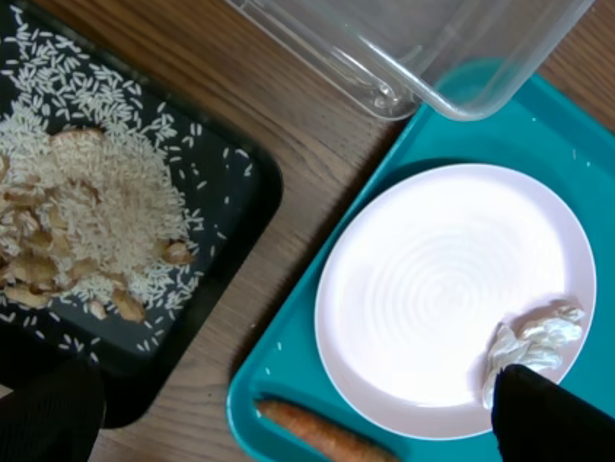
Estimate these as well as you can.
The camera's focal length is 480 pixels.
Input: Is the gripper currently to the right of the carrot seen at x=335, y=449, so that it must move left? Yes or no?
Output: no
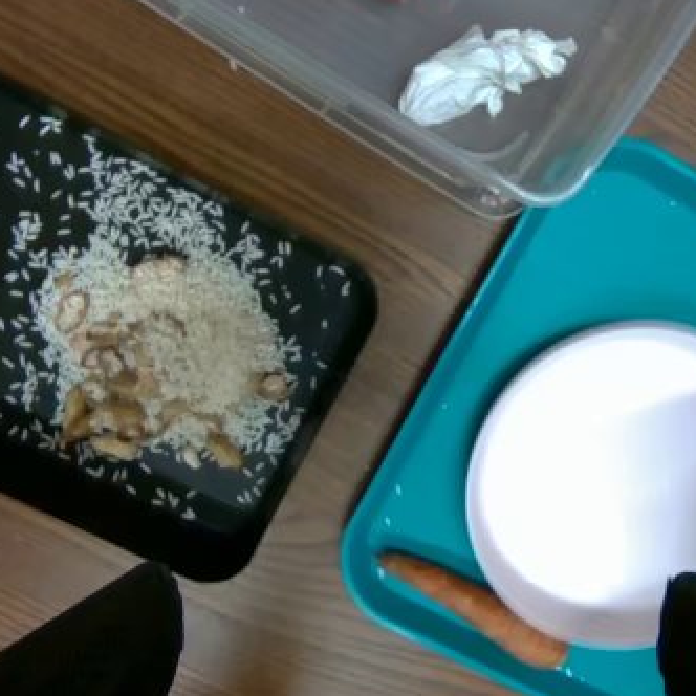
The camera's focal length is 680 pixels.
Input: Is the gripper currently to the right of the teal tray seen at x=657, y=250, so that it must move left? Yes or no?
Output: no
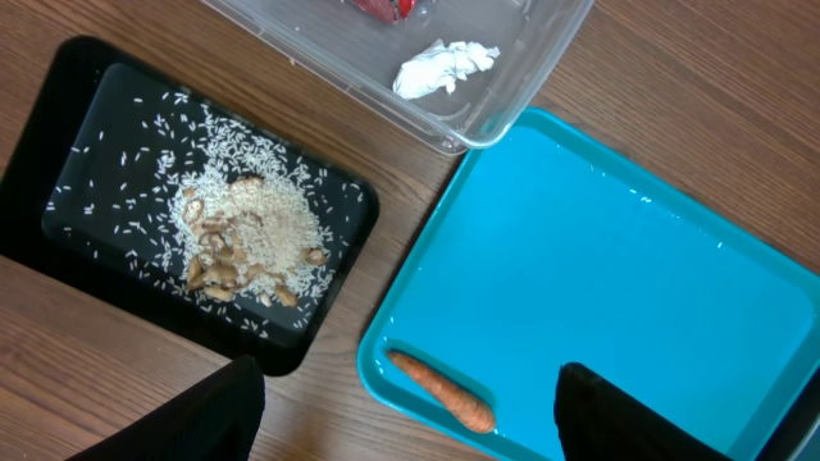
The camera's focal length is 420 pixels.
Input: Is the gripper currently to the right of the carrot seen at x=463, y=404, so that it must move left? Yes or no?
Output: no
